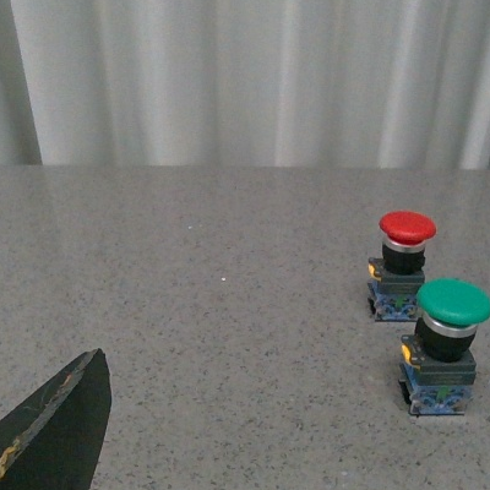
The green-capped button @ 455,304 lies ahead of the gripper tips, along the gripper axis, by 5.2 inches.
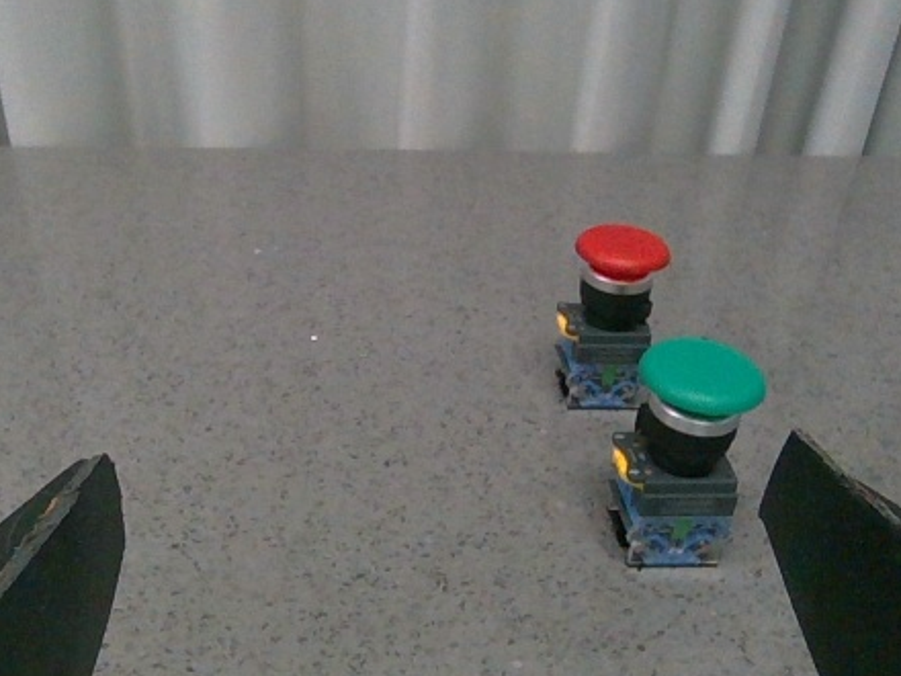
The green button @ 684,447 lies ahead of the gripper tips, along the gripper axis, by 5.0 inches.
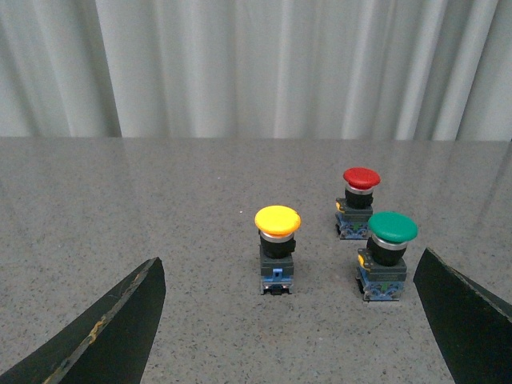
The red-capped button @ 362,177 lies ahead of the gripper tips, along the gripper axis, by 8.9 inches.
